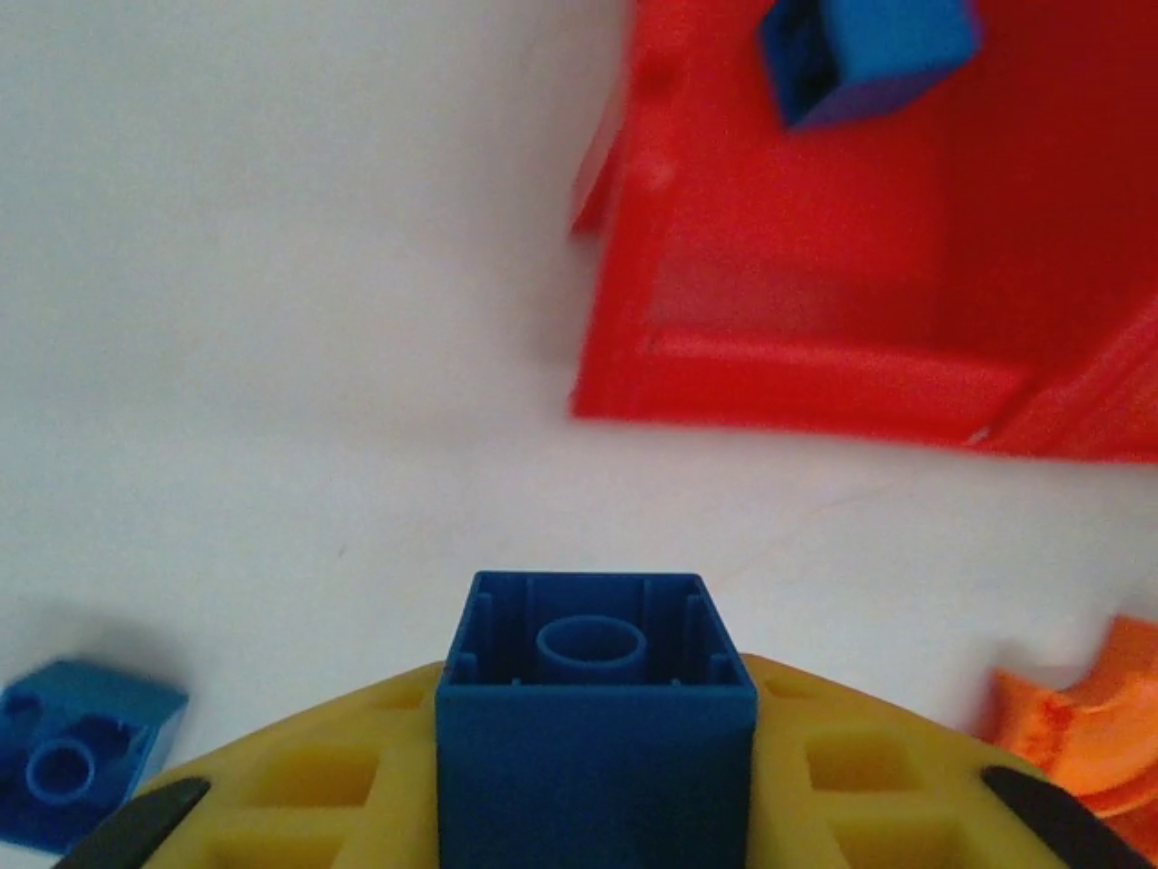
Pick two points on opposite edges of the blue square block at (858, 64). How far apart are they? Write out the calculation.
Actual size ≈ 4.8 cm
Edges: (768, 64), (961, 64)
Size in pixels = 961 − 768 = 193 px
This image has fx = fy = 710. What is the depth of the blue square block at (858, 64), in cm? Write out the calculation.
Distance = focal length × actual size ÷ size in pixels = 710 × 4.8 ÷ 193 = 17.7 cm
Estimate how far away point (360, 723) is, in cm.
7.4
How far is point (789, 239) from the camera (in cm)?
19.9
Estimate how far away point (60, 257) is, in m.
0.172
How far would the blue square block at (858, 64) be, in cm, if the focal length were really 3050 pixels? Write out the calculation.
Distance = focal length × actual size ÷ size in pixels = 3050 × 4.8 ÷ 193 = 75.9 cm
